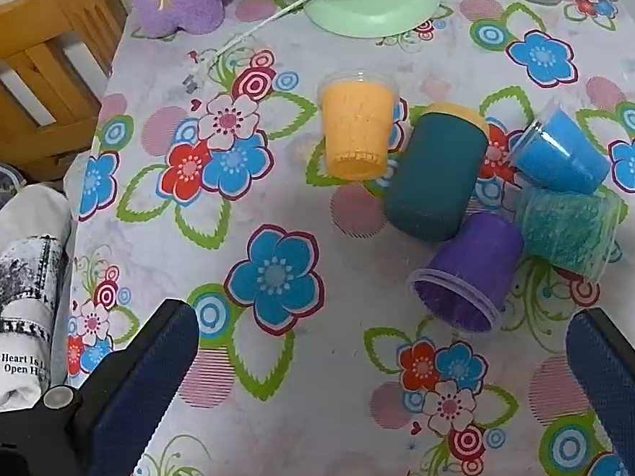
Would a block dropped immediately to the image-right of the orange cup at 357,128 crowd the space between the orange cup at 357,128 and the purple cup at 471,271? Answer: Yes.
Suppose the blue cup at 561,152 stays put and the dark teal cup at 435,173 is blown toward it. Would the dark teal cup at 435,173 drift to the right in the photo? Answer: Yes.
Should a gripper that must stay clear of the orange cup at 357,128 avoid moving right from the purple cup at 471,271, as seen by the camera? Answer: No.
